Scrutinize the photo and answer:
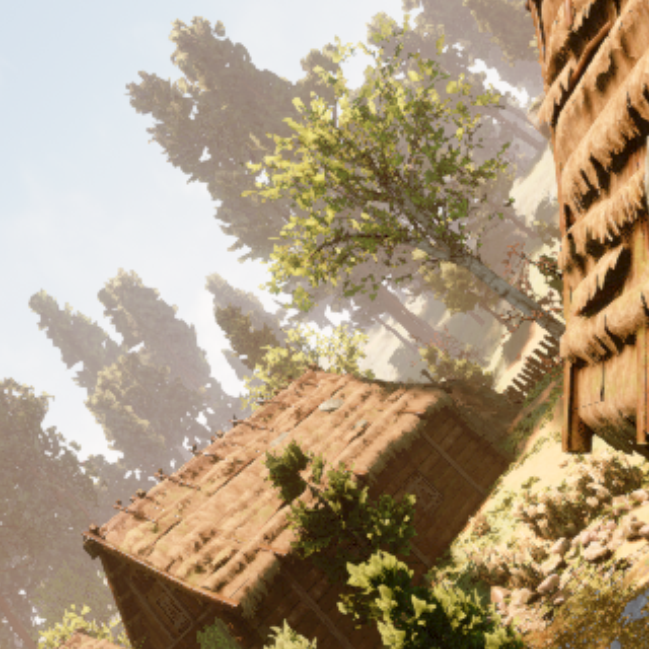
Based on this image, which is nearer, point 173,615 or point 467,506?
point 173,615

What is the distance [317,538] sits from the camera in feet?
57.3

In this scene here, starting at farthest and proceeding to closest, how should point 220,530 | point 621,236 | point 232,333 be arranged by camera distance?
point 232,333 > point 220,530 > point 621,236

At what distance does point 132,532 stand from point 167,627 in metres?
3.43

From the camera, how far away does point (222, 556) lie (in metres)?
18.0

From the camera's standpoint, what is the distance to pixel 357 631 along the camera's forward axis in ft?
60.0

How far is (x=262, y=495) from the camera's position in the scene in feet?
68.6

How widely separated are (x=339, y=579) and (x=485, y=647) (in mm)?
10412

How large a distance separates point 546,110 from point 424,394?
17.4m

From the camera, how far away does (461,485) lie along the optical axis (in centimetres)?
2345

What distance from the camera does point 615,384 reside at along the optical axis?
730cm

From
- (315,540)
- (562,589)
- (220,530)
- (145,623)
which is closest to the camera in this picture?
(562,589)

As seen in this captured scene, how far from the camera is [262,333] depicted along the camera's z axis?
6293cm

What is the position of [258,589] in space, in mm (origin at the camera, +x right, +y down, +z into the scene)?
(-1879, 7009, 17222)

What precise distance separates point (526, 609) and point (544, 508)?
8.44ft

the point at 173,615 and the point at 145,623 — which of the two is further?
the point at 145,623

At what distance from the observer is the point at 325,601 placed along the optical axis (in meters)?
18.4

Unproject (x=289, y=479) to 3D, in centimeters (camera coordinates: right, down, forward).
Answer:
(-110, 418, 1762)

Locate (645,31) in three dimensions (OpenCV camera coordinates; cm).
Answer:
(281, -265, 635)

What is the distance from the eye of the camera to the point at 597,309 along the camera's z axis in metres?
7.65

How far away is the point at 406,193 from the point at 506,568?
1514 cm

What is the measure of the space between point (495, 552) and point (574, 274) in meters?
11.3

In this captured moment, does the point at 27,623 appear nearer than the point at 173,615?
No
